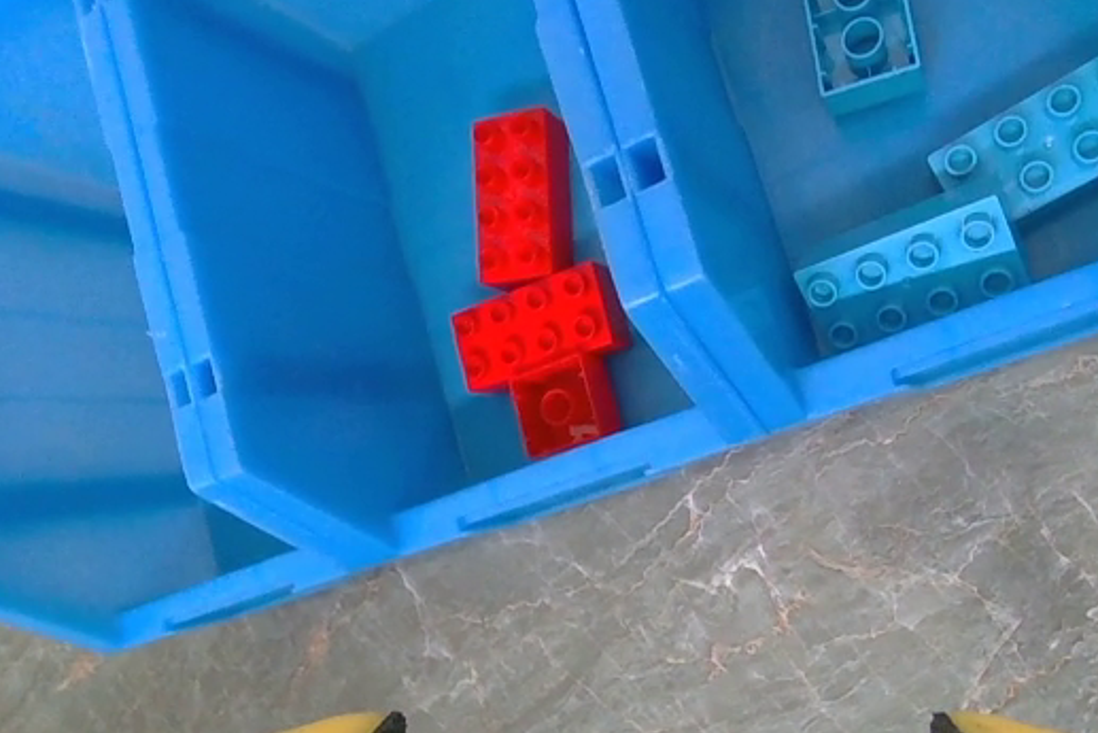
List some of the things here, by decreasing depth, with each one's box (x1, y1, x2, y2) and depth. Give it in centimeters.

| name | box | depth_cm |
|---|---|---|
| red toy brick | [474, 108, 573, 289] | 31.2 |
| red toy brick | [452, 263, 631, 391] | 30.4 |
| red toy brick | [512, 353, 622, 459] | 30.3 |
| blue toy brick | [794, 195, 1028, 355] | 24.5 |

